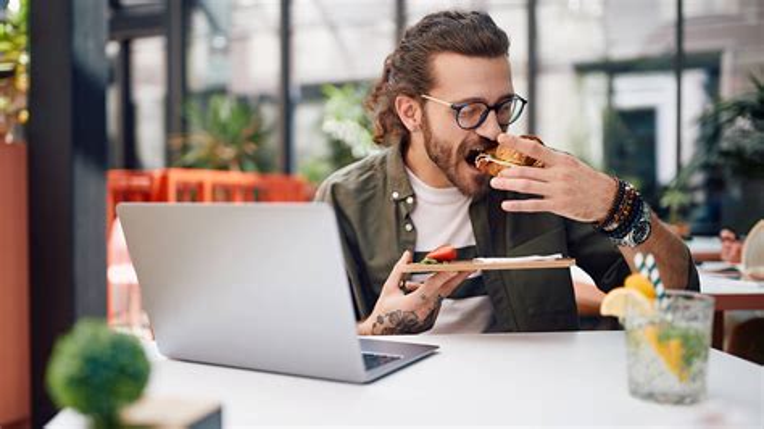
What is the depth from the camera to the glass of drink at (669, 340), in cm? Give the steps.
Edges: (671, 290), (671, 404)
Physical size across the view ≈ 13.6 cm
Apparent size = 404 − 290 = 114 px
Focal length ≈ 740 px
Depth = focal length × physical size ÷ apparent size = 740 × 13.6 ÷ 114 = 88.3 cm
